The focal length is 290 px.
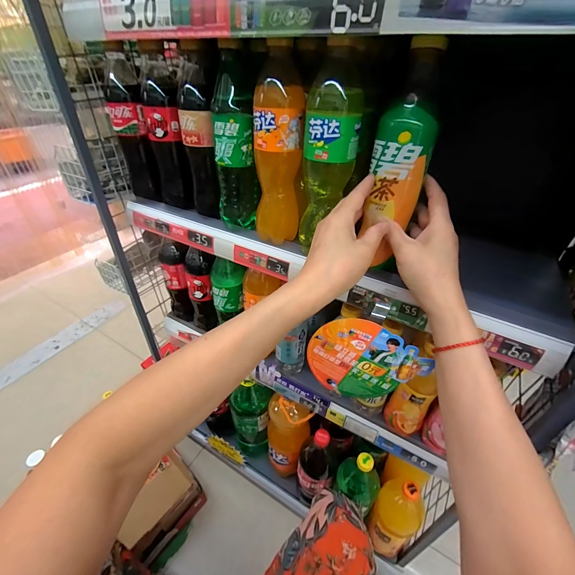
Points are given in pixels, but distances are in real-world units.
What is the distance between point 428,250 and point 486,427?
6.34 inches

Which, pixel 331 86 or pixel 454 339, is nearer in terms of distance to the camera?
pixel 454 339

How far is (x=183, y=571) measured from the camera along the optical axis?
785mm

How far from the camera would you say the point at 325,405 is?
1.892 feet

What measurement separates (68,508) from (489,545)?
0.297 m

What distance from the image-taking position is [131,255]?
25.98 inches

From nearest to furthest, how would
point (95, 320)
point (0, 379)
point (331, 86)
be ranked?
point (331, 86)
point (0, 379)
point (95, 320)

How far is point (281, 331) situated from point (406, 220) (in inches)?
8.07

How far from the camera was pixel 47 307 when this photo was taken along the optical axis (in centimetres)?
144.4

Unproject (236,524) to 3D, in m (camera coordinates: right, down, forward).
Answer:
(-0.145, 0.670, 0.835)

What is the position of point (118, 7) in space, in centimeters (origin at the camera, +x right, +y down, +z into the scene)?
(-20.2, -33.5, 35.3)

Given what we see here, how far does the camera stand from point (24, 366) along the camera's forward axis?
1.156 meters

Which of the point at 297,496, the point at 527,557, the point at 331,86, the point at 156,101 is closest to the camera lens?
the point at 527,557

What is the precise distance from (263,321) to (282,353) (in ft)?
1.102

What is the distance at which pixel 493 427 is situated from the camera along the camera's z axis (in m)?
0.240

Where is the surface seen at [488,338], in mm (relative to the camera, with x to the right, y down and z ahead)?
(221, 56, 325)

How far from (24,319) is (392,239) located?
1.725 m

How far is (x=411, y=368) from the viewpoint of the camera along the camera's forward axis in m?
0.323

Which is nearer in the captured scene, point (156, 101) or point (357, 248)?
point (357, 248)

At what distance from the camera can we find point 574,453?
0.287m

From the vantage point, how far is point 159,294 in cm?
74.4

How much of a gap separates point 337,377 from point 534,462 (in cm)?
18.5

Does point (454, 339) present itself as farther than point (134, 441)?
Yes
